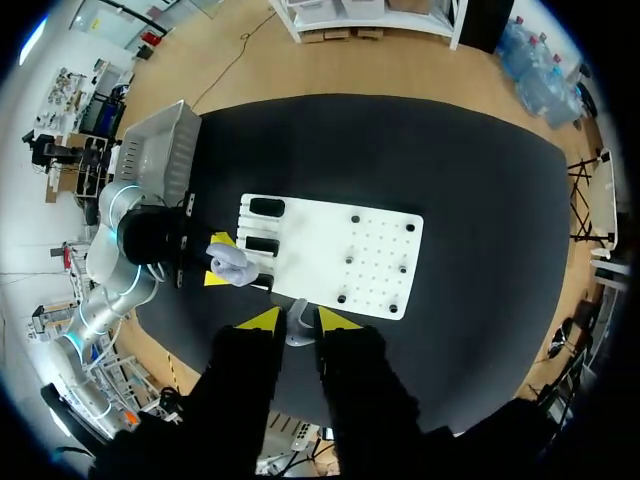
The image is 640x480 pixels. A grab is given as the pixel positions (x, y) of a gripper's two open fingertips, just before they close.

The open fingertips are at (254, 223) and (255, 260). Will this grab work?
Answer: Yes

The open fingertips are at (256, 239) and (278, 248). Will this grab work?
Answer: No

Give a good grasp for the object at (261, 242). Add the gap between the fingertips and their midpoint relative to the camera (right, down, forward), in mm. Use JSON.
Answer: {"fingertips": [[265, 256], [268, 231]], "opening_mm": 42, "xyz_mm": [-64, 18, 337]}

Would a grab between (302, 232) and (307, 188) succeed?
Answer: No

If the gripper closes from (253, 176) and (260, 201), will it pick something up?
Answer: No

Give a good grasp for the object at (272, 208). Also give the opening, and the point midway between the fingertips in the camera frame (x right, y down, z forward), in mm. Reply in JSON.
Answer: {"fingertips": [[270, 223], [273, 193]], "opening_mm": 48, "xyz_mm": [-55, -40, 331]}

